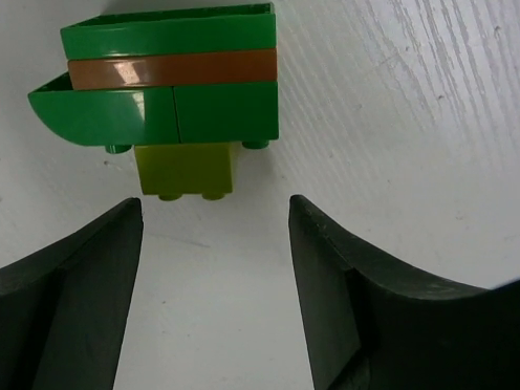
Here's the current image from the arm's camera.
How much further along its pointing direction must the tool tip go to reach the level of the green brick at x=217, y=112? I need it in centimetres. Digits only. 1.0
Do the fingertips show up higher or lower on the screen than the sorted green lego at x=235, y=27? lower
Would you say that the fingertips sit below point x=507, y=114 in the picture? yes
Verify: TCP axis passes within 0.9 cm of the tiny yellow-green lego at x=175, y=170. no
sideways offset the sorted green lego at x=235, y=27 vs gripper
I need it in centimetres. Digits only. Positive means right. +0.7
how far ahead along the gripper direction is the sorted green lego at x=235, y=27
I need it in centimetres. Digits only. 2.1
